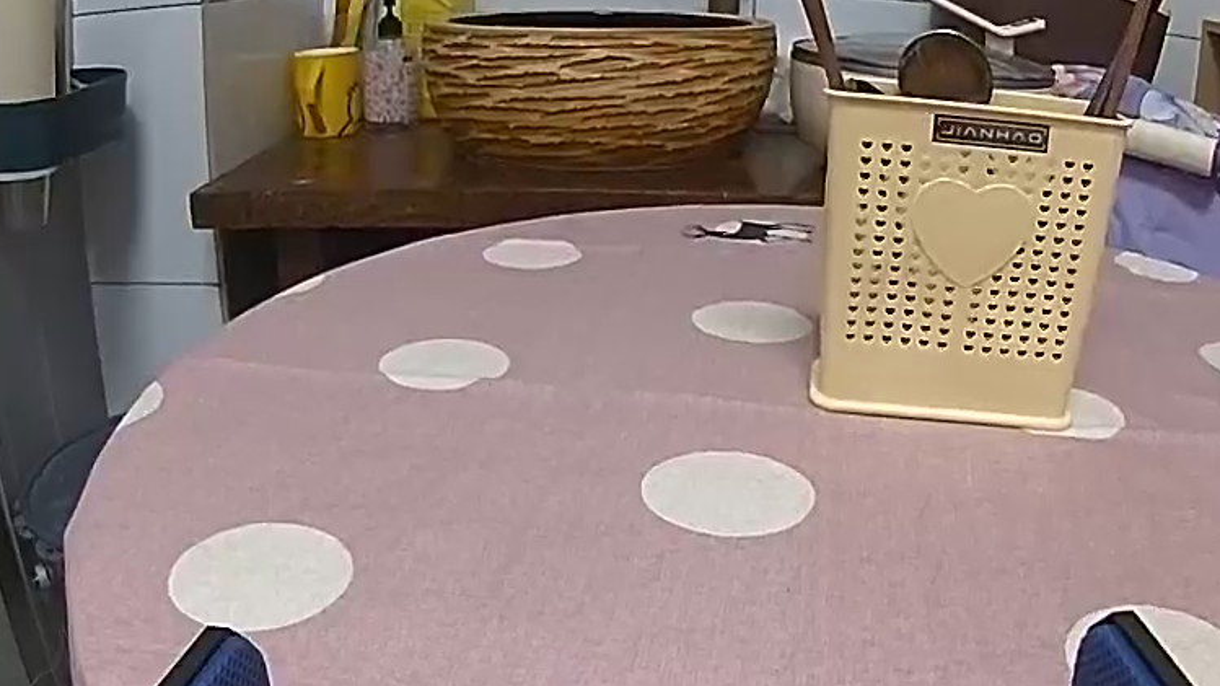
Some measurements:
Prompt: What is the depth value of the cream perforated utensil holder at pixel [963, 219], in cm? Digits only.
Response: 43.8

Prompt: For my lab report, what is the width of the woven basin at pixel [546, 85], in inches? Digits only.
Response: 5.8

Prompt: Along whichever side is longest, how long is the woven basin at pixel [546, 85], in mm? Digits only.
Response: 347

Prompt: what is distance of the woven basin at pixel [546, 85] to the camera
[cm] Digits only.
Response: 90.6

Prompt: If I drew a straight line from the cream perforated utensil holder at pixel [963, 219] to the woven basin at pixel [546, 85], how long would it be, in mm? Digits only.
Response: 561

